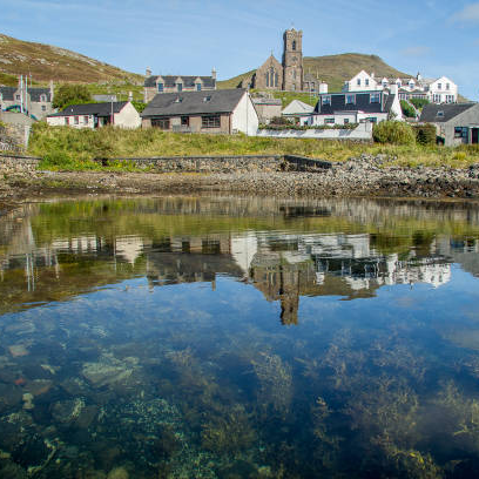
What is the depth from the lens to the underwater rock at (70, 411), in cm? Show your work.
Edge pixels: (51, 414), (85, 406)
Real size across the line of sight ≈ 34.7 cm
Apparent size = √((85 - 51)² + (414 - 406)²) = 35 px
Focal length ≈ 480 px
Depth = focal length × real size / apparent size = 480 × 34.7 / 35 = 475.9 cm
